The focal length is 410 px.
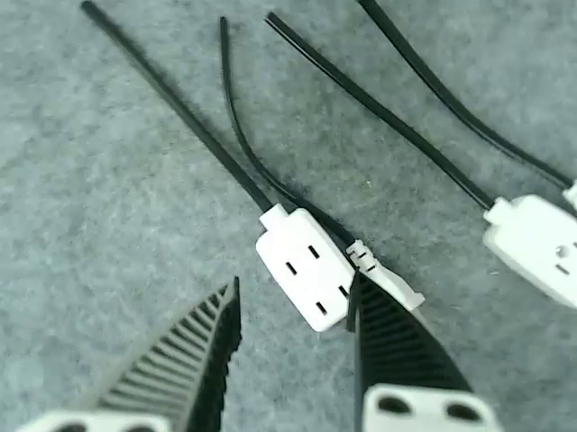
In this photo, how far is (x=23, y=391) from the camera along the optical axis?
7.87 inches

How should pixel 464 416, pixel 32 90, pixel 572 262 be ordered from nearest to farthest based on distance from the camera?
pixel 464 416 < pixel 572 262 < pixel 32 90

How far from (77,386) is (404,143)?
0.638ft

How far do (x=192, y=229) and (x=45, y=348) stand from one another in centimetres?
9.3

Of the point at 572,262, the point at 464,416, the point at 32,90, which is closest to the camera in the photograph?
the point at 464,416

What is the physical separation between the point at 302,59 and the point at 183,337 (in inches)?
5.38

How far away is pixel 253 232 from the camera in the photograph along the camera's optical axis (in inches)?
7.48

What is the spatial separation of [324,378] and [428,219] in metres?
0.090

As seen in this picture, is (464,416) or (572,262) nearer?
(464,416)

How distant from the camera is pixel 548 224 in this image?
170 mm

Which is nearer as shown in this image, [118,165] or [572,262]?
[572,262]

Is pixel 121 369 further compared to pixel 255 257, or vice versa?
pixel 255 257

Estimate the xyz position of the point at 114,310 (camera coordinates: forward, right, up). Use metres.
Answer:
(0.195, -0.082, -0.045)

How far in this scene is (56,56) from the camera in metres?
0.187

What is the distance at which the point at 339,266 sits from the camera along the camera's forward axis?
0.168 meters

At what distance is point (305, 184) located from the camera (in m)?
0.188

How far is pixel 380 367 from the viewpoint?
0.282 ft

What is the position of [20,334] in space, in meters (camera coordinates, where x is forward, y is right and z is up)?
(0.197, -0.129, -0.057)

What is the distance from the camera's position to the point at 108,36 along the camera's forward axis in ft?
0.609

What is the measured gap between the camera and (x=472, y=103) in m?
0.184

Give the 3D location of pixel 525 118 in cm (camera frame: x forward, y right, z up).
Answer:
(18.3, 10.7, 4.4)

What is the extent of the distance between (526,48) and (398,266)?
11.3cm

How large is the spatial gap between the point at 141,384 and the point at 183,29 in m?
0.158
